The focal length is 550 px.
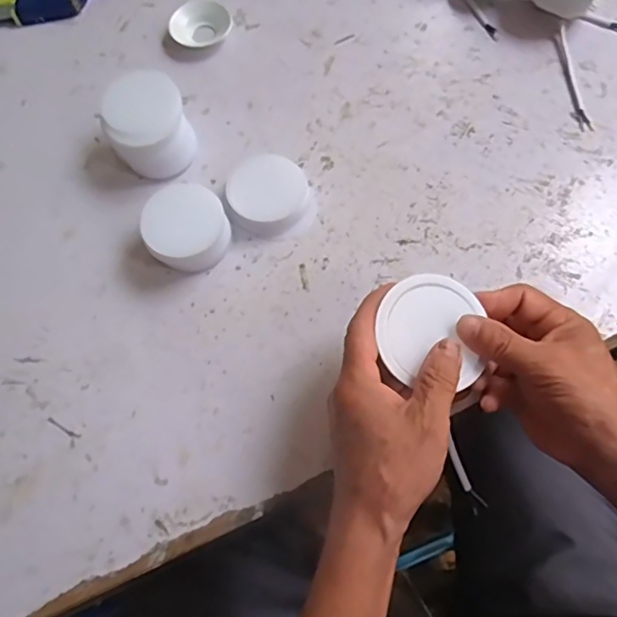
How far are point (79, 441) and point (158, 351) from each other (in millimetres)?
79

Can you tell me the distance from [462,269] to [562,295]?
7.6 centimetres

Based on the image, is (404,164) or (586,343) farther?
(404,164)

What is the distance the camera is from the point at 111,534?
14.38 inches

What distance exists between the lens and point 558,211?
426mm

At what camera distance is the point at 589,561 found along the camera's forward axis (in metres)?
0.448

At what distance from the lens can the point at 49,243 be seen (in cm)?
43.9

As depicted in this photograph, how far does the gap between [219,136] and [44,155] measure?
14.9 centimetres

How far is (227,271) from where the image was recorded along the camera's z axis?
0.427 meters

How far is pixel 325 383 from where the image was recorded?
1.276 feet

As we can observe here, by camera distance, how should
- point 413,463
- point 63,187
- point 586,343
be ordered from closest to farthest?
1. point 413,463
2. point 586,343
3. point 63,187

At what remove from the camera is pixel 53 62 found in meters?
0.512

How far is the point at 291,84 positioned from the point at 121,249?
8.38 inches

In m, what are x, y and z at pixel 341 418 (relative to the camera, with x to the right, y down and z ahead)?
(0.019, 0.060, 0.301)

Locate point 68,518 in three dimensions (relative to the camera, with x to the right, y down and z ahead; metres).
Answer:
(-0.154, 0.135, 0.369)

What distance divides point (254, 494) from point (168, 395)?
0.302 ft

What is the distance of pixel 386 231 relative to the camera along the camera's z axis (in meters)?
0.429

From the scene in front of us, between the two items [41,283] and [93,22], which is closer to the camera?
[41,283]

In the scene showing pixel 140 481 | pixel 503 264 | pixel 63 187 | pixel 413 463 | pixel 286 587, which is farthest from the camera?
pixel 286 587

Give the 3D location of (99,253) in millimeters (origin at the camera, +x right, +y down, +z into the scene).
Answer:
(-163, -43, 436)

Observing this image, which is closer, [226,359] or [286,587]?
[226,359]

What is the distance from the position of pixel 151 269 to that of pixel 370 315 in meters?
0.192

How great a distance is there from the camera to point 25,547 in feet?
1.201
